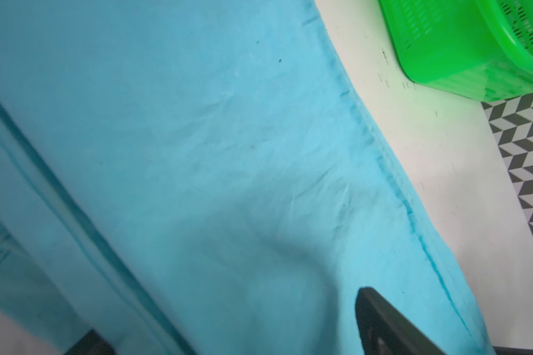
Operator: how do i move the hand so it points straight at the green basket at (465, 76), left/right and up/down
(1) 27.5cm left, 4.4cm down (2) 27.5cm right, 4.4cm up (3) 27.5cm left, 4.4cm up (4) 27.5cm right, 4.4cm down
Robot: 2
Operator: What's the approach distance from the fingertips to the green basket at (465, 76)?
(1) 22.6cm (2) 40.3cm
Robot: 1
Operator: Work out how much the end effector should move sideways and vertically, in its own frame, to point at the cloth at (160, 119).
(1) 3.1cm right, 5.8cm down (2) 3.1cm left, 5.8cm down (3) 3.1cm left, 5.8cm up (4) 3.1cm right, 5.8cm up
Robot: 3
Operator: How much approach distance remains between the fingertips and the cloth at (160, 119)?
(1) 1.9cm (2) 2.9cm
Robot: 2
